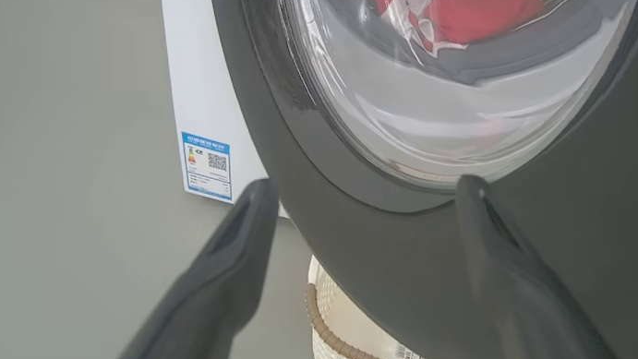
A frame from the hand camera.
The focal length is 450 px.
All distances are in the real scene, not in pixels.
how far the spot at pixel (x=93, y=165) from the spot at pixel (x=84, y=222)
Straight line: 11.8 cm.

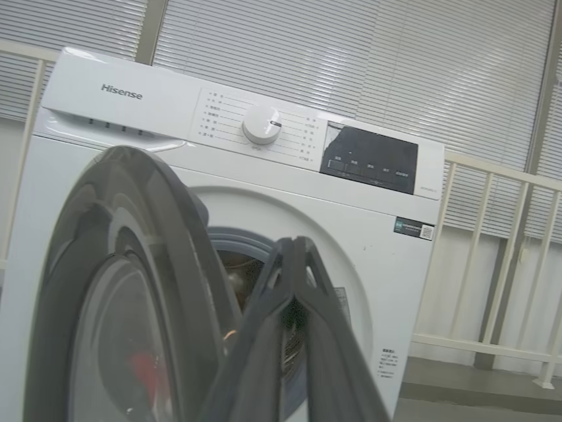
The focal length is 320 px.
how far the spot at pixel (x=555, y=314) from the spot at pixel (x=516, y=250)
Straight line: 40.1 cm.

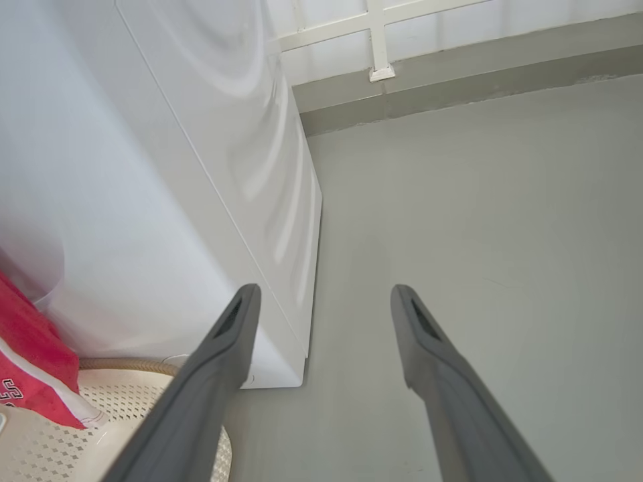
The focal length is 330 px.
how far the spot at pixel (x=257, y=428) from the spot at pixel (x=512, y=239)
Straight line: 50.1 cm.

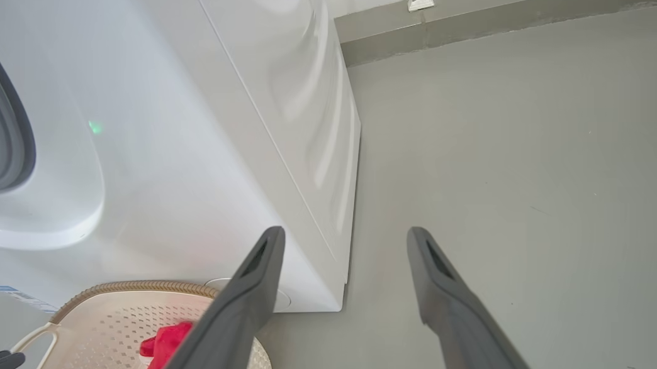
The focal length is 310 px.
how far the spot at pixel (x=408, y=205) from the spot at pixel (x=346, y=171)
Straight line: 12.4 cm.

